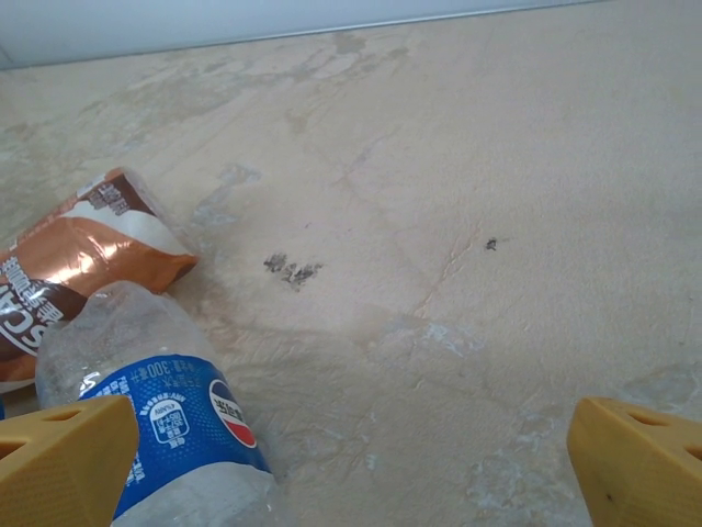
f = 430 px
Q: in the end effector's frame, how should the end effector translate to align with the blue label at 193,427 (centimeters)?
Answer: left: 4.6, down: 2.6
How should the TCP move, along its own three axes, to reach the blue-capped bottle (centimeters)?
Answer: left: 4.0, down: 3.0, forward: 0.8
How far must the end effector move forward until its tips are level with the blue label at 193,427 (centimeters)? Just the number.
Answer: 2.0
